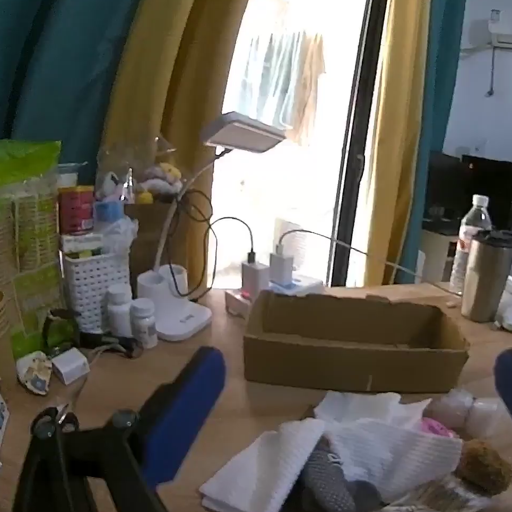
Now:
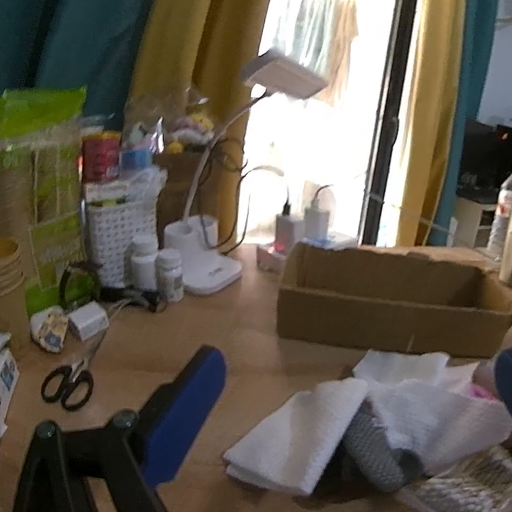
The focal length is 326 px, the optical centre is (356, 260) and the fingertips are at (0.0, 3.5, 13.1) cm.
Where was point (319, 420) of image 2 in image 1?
[280, 457]
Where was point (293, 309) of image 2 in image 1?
[257, 355]
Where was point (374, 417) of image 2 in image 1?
[331, 453]
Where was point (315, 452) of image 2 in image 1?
[277, 485]
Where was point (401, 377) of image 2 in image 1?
[357, 416]
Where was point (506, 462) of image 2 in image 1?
[458, 490]
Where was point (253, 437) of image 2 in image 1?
[224, 473]
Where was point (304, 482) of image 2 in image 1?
[268, 511]
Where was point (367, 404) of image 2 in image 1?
[325, 441]
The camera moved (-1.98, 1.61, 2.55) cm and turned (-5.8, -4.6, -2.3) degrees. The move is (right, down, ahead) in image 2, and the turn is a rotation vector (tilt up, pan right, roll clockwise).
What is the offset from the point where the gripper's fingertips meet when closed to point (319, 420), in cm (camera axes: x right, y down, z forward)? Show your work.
In image 1: (280, 457)
Lens distortion: too large to triangulate
Estimated depth ≈ 20.4 cm
Right of the camera ≈ -2.6 cm
Down from the camera ≈ 11.0 cm
From the fingertips = (right, down, depth) − fingertips = (-2.6, 11.0, 20.4) − (0.0, 3.5, 13.1) = (-2.6, 7.5, 7.3) cm
Would closing now pinch that exact spot? no
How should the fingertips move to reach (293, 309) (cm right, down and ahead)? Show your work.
In image 1: (257, 355)
Lens distortion: small
Corrected for the turn = (257, 355) rotated by (5.8, 4.6, 2.3) degrees = (284, 315)
Disparity in x = 284 − 293 = -9 px, too small to triangulate
Estimated depth ≈ 32.4 cm
Right of the camera ≈ -6.4 cm
Down from the camera ≈ 5.0 cm
From the fingertips = (right, down, depth) − fingertips = (-6.4, 5.0, 32.4) − (0.0, 3.5, 13.1) = (-6.4, 1.5, 19.3) cm
Would closing now pinch that exact spot? no
